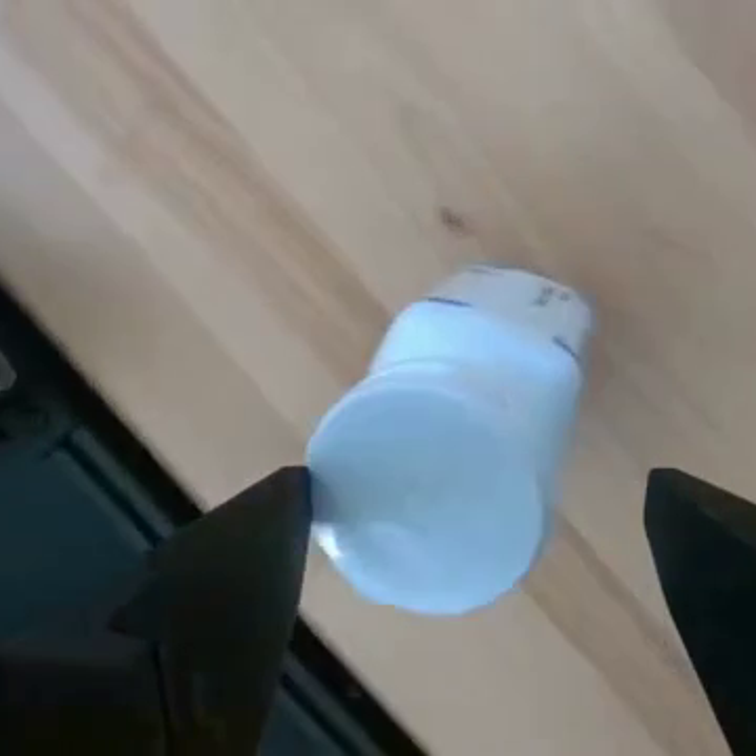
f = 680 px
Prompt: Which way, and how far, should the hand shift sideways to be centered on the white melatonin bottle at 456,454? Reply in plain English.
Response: Roughly 6 millimetres left.

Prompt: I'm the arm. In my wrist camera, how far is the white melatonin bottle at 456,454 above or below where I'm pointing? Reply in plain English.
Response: Moving 10 millimetres up aligns it.

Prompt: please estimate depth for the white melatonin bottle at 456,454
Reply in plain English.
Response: The white melatonin bottle at 456,454 sits about 100 millimetres away.

